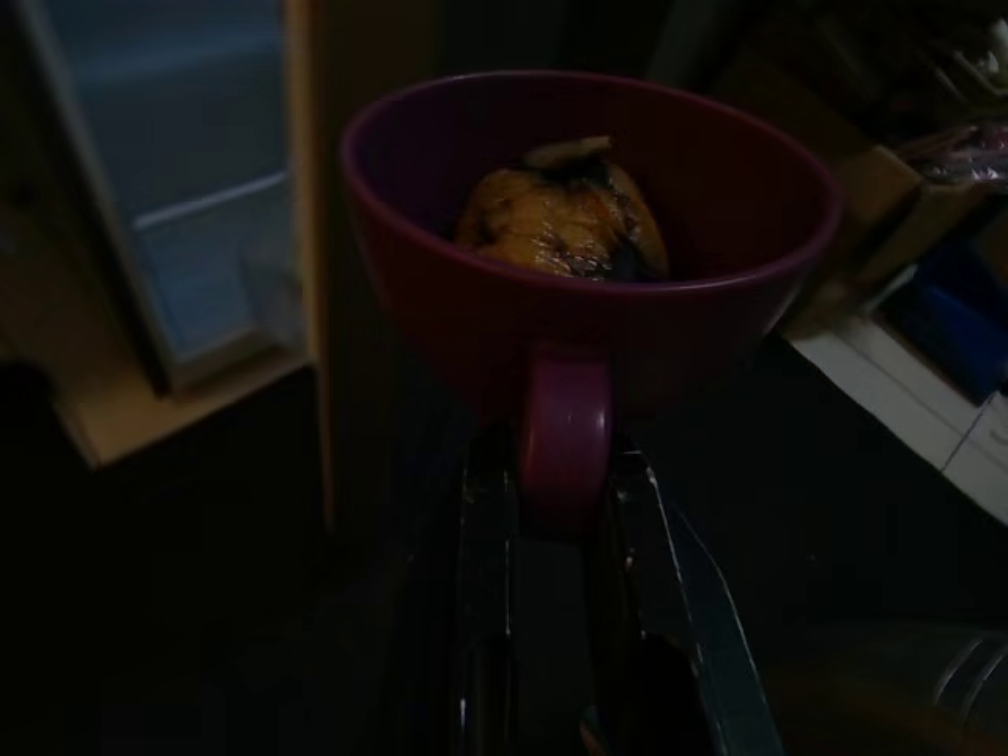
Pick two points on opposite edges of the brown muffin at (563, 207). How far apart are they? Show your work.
True size: about 4.4 cm
Opposite edges: (465, 207), (649, 207)
Size in pixels = 649 - 465 = 184 px
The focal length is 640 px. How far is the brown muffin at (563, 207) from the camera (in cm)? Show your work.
Depth = focal length * true size / size in pixels = 640 * 4.4 / 184 = 15.3 cm
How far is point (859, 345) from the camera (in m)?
1.265
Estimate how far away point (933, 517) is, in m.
1.024
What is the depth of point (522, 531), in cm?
9.0
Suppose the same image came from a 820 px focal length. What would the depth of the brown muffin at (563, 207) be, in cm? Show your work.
Depth = focal length * true size / size in pixels = 820 * 4.4 / 184 = 19.6 cm
